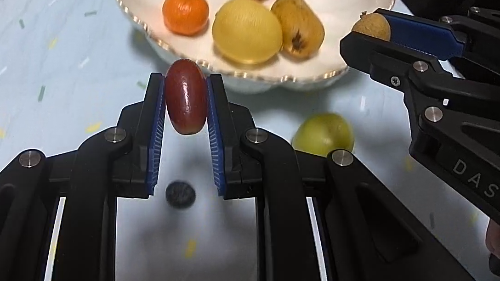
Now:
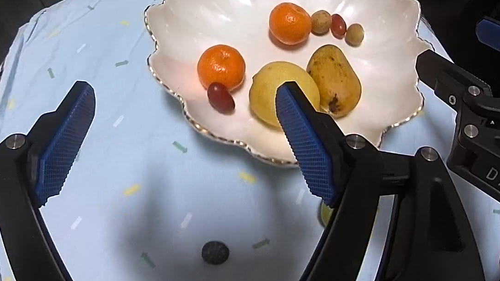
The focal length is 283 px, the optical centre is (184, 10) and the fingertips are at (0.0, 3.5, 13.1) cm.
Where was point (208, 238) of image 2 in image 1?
[172, 176]
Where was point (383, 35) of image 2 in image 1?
out of view
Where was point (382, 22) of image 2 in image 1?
out of view
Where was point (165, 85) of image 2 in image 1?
[130, 12]
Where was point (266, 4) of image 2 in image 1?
out of view
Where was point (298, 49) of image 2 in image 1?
out of view
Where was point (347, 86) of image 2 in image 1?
[310, 24]
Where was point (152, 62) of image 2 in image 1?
out of view
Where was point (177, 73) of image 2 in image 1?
[143, 9]
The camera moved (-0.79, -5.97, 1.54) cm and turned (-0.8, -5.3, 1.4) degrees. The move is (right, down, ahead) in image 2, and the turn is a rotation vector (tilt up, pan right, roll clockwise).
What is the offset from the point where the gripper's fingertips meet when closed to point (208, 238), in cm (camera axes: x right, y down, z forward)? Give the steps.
In image 1: (172, 176)
Lens distortion: too large to triangulate
Estimated depth ≈ 17.2 cm
Right of the camera ≈ 1.9 cm
Down from the camera ≈ 18.3 cm
From the fingertips = (right, down, depth) - fingertips = (1.9, 18.3, 17.2) - (0.0, 3.5, 13.1) = (1.9, 14.8, 4.1) cm
Between the fingers? no
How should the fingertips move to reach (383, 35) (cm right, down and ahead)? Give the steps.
In image 1: out of view, so can't triangulate
Estimated depth ≈ 25.9 cm
Right of the camera ≈ 22.2 cm
Down from the camera ≈ 2.7 cm
From the fingertips = (right, down, depth) - fingertips = (22.2, 2.7, 25.9) - (0.0, 3.5, 13.1) = (22.2, -0.8, 12.8) cm
Between the fingers? no
